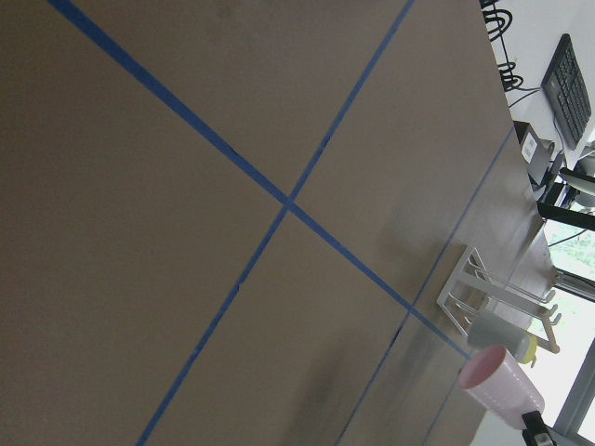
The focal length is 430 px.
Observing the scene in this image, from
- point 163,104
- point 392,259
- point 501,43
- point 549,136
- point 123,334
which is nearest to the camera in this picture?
point 163,104

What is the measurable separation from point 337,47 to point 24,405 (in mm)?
435

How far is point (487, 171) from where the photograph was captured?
2.627 ft

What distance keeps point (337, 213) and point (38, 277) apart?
33.2cm

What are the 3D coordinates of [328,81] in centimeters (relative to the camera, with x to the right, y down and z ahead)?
(3.3, -15.3, 46.0)

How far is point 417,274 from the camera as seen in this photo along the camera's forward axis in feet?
2.432

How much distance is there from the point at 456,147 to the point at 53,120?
0.579 meters

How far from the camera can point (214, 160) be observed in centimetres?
39.5

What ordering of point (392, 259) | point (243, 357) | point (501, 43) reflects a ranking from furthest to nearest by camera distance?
1. point (501, 43)
2. point (392, 259)
3. point (243, 357)

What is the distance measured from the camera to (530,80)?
102.5 centimetres

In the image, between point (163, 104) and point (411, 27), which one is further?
point (411, 27)

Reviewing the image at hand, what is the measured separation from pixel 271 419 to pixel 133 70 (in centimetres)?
46.6

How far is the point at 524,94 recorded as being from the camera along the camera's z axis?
3.400ft

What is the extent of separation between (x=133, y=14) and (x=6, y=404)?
0.314 m

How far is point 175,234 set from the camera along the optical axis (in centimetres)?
39.2

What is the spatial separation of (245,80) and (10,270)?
9.56 inches

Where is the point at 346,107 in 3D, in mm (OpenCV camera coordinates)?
(55, -134, 492)

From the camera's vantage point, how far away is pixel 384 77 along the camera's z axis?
51.9 centimetres

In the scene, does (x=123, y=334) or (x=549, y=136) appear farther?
(x=549, y=136)

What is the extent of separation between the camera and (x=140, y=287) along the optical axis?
1.264 ft

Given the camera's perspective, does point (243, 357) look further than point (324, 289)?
No

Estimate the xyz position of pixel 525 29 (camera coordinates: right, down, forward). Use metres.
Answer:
(0.493, -0.426, 0.933)

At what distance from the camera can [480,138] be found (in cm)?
73.8
